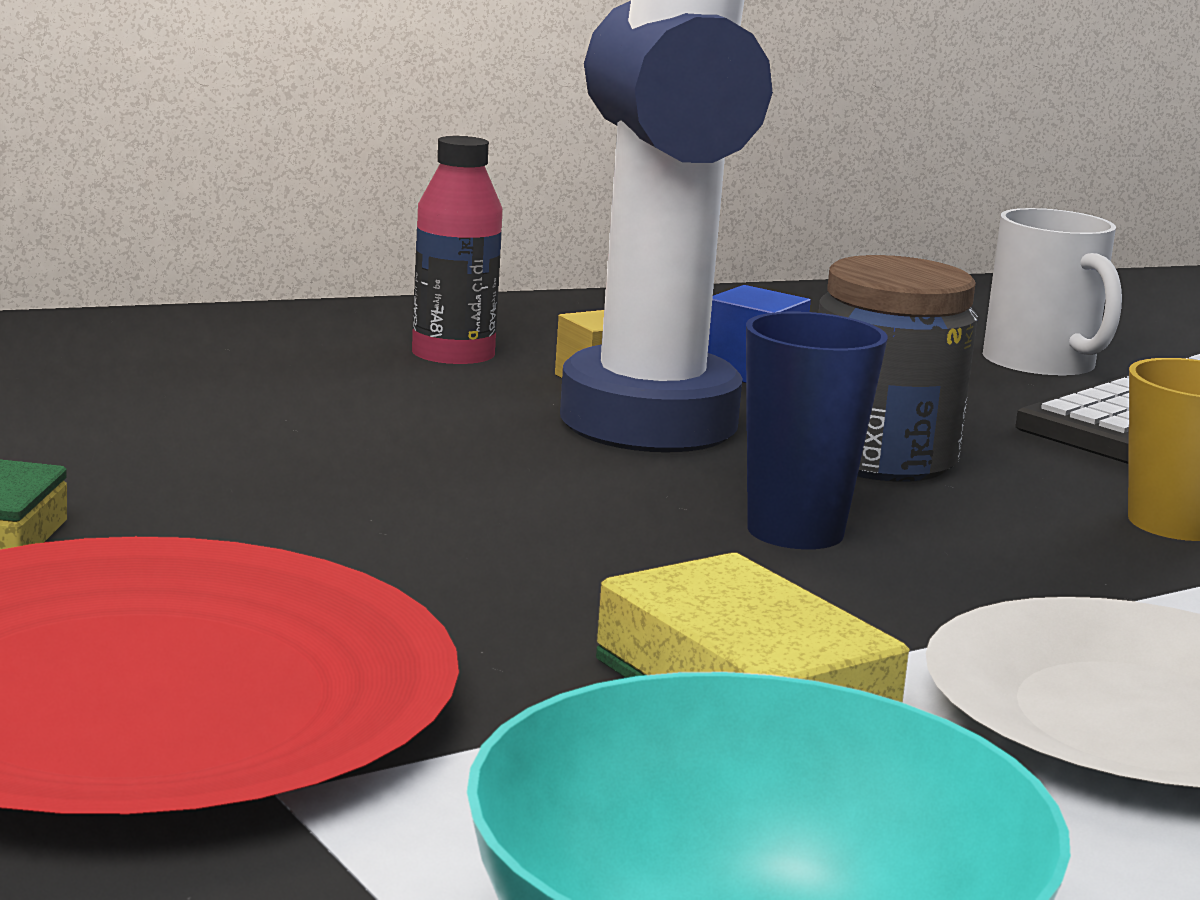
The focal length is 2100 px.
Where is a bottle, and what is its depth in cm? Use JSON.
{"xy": [457, 257], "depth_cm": 124.0}
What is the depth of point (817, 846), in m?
0.690
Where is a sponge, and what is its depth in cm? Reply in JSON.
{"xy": [740, 628], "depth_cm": 81.7}
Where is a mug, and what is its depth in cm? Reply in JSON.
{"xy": [1052, 292], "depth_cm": 131.1}
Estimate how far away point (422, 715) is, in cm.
76.6
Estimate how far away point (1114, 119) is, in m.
1.585
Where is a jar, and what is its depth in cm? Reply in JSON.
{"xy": [912, 358], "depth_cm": 108.3}
